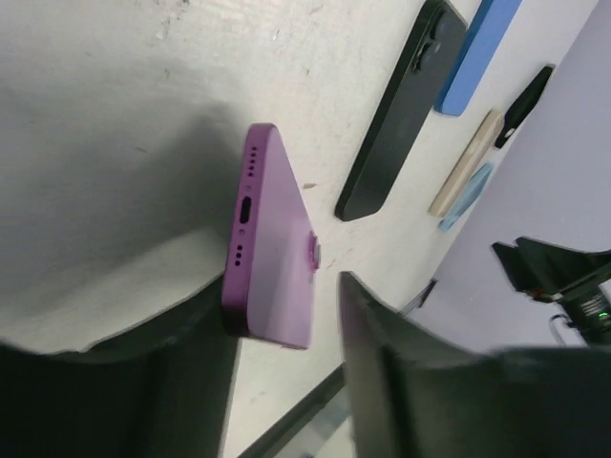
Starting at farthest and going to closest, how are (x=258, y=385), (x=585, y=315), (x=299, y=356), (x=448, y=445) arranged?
(x=585, y=315), (x=299, y=356), (x=258, y=385), (x=448, y=445)

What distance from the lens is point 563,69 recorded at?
0.723 meters

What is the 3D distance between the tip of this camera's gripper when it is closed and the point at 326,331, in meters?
0.284

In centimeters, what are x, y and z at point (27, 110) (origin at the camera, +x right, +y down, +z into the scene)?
(-6.6, -3.0, 8.9)

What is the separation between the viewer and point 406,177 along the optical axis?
0.346 metres

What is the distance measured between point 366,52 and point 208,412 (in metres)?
0.172

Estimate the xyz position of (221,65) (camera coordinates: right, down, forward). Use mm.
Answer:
(-27, -56, 125)

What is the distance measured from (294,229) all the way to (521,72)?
48.1 cm

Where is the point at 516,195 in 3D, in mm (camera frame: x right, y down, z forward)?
(467, -84, 815)

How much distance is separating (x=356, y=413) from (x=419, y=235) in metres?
0.454

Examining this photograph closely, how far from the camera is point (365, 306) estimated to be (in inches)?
4.03

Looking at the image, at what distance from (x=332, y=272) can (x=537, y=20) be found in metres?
0.362

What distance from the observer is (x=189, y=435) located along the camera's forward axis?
84 mm

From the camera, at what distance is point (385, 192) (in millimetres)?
299

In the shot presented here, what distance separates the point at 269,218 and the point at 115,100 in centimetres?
5.5

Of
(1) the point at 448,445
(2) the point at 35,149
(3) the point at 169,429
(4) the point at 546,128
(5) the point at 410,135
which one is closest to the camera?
(1) the point at 448,445

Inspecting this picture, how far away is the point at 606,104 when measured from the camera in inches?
27.43

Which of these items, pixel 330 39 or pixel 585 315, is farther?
pixel 585 315

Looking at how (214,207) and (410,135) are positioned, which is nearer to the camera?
(214,207)

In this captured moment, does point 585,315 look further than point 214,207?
Yes

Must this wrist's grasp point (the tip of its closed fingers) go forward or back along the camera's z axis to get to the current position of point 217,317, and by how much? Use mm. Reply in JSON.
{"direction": "back", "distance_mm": 43}

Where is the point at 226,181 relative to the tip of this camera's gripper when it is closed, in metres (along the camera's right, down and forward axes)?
(-0.027, -0.039, 0.008)

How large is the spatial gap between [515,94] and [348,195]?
0.419 m

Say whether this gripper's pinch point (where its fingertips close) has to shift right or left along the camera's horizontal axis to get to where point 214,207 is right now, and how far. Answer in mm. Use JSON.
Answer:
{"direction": "left", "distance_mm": 33}

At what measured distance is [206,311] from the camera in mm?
98

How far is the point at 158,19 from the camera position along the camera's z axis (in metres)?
0.101

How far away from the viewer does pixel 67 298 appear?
12.7 cm
